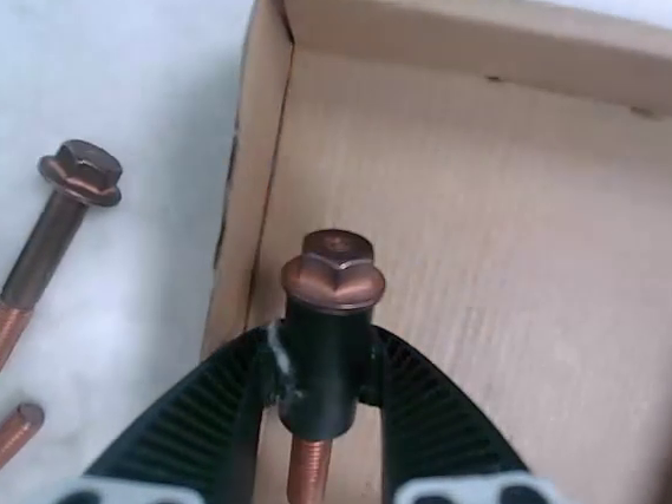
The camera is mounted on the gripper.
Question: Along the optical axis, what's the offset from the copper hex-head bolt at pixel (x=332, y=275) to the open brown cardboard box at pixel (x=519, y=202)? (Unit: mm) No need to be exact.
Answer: 45 millimetres.

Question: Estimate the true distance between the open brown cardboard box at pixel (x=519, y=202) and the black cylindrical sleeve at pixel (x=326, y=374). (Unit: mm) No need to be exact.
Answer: 78 millimetres.

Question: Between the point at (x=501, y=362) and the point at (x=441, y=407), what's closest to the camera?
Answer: The point at (x=441, y=407).

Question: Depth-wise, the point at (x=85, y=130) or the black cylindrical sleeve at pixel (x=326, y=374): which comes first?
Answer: The black cylindrical sleeve at pixel (x=326, y=374).

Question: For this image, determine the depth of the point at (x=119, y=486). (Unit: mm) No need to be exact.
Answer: 76 millimetres.

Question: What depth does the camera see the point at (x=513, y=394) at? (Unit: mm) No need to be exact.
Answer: 165 millimetres.

